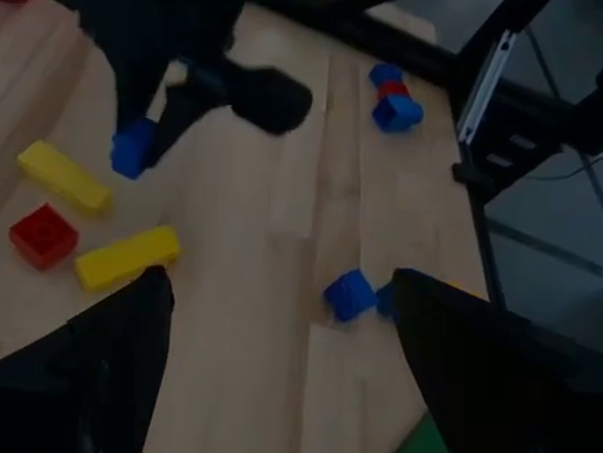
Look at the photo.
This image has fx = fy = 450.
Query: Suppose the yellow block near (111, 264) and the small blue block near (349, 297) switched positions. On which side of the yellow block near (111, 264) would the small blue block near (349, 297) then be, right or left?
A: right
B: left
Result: B
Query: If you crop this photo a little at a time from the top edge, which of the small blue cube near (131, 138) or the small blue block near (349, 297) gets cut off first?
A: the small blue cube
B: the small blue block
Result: A
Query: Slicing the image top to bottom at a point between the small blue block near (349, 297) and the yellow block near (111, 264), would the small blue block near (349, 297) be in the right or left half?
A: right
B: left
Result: A
